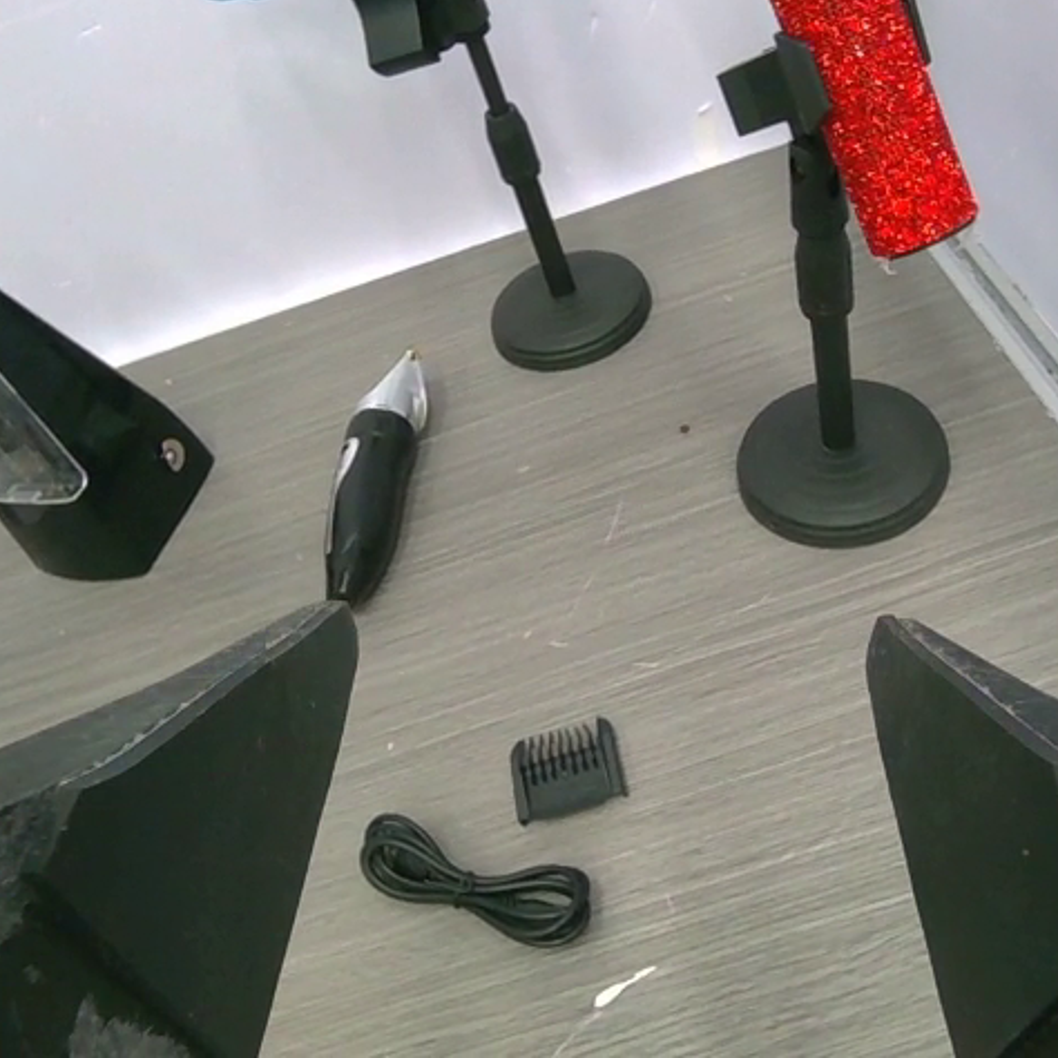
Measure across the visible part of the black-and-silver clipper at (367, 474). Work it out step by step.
True size ≈ 4.1 cm
Endpoints: (338, 468), (410, 485)
Apparent size = sqrt((410 - 338)^2 + (485 - 468)^2) = 74 px
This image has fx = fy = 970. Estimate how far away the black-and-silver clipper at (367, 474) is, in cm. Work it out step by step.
Depth = focal length * true size / apparent size = 970 * 4.1 / 74 = 53.7 cm
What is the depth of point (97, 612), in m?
0.580
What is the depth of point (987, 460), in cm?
49.6
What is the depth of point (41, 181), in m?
0.671
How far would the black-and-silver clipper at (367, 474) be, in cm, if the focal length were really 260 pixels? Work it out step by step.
Depth = focal length * true size / apparent size = 260 * 4.1 / 74 = 14.4 cm
